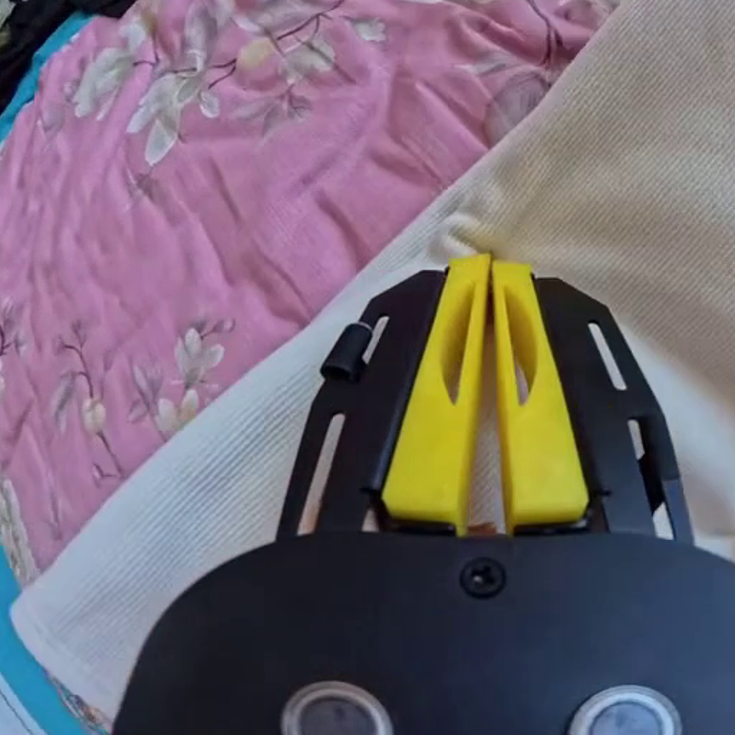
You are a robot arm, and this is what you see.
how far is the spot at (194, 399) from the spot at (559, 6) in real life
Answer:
33.2 cm
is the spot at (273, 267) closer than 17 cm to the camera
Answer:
no
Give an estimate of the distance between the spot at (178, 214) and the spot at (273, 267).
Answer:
9.9 cm
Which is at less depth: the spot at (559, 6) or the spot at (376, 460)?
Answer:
the spot at (376, 460)
